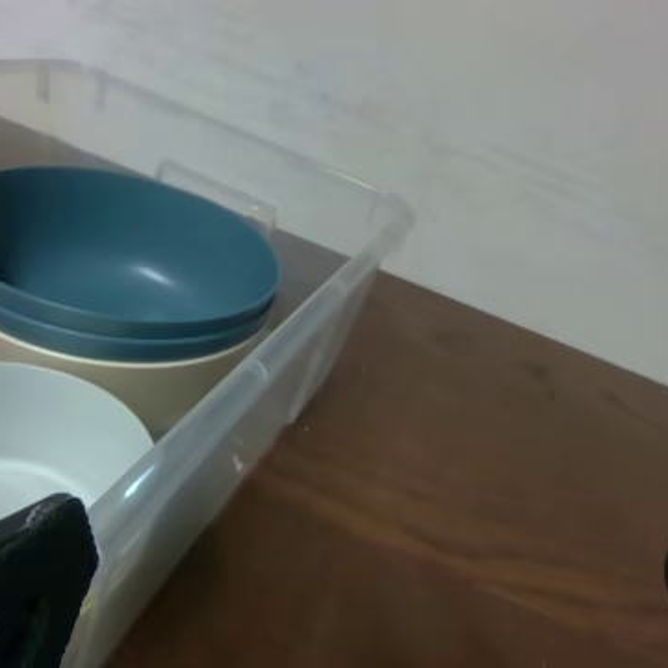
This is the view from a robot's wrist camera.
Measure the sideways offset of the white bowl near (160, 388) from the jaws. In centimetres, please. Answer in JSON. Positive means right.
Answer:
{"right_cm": -10.0}
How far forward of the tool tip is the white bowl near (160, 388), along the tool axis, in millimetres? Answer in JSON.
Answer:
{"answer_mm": 172}
